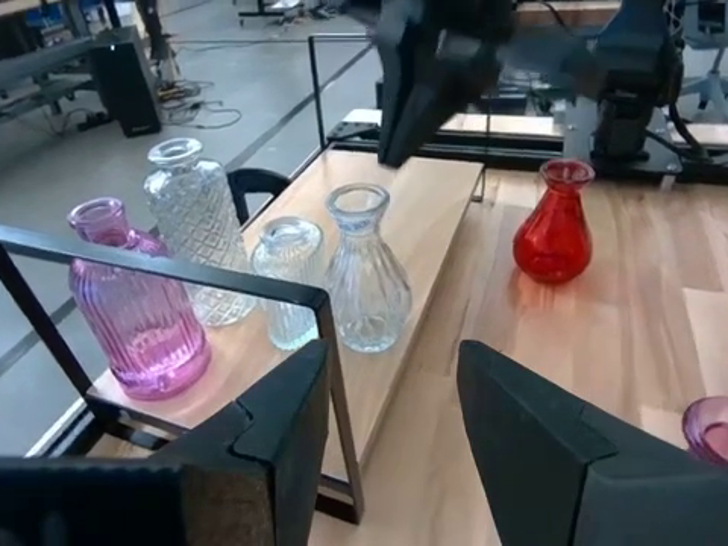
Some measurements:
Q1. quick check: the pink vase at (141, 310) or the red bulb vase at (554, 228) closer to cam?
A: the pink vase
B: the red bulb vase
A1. A

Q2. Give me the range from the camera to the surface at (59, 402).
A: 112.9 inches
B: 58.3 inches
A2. B

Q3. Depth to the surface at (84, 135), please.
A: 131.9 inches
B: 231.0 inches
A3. A

